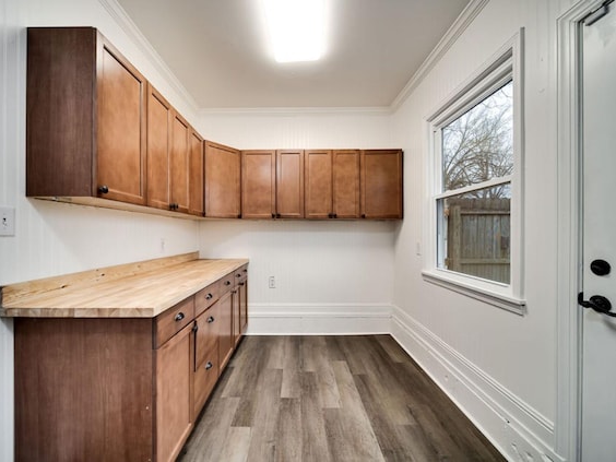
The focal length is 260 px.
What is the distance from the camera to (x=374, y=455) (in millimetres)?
1474

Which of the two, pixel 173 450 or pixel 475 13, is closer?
pixel 173 450

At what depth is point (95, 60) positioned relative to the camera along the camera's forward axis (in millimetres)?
1154

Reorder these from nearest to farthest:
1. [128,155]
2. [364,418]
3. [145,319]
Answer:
[145,319] < [128,155] < [364,418]

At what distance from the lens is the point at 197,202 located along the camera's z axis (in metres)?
2.41

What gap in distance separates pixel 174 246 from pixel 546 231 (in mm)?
2847

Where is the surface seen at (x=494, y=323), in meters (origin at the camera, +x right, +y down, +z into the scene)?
(1.12, 0.57, 1.65)

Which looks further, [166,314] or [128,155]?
[128,155]

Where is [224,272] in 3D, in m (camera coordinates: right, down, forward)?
(-0.71, 0.35, 2.11)

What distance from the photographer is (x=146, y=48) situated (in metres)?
2.03

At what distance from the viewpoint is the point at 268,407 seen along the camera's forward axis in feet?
5.96

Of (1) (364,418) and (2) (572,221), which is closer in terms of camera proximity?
(2) (572,221)

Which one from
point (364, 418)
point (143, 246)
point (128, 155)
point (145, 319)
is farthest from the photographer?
point (143, 246)

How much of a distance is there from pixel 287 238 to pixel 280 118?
4.97ft

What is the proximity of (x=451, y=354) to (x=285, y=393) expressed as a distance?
1311 millimetres

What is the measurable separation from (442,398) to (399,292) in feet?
3.90

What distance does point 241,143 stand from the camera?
126 inches

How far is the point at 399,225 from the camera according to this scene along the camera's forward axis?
3.15 meters

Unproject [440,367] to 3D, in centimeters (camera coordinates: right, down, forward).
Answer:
(106, 111, 217)

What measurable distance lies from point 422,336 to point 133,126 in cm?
285

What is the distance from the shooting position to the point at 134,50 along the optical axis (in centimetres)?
194

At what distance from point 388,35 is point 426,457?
2855 mm

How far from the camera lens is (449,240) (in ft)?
7.56
